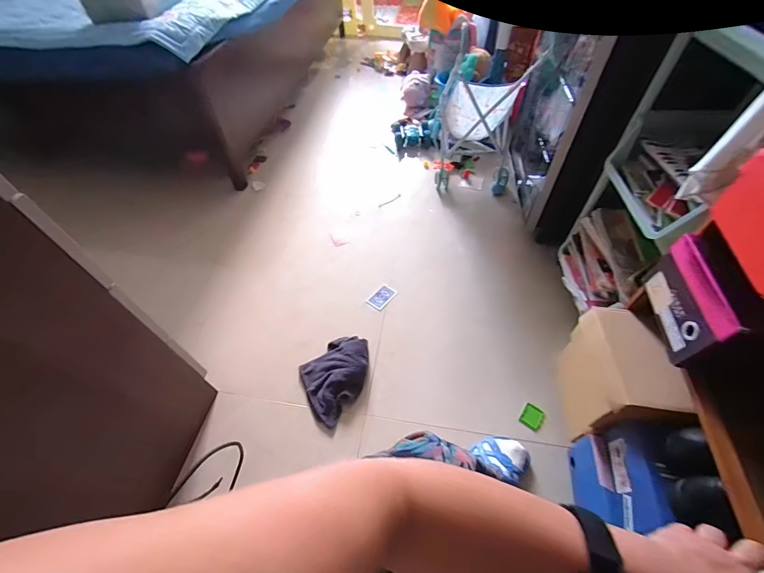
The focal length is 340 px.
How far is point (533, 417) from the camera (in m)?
0.837
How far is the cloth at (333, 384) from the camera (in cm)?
89.4
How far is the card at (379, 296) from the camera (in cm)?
106.9
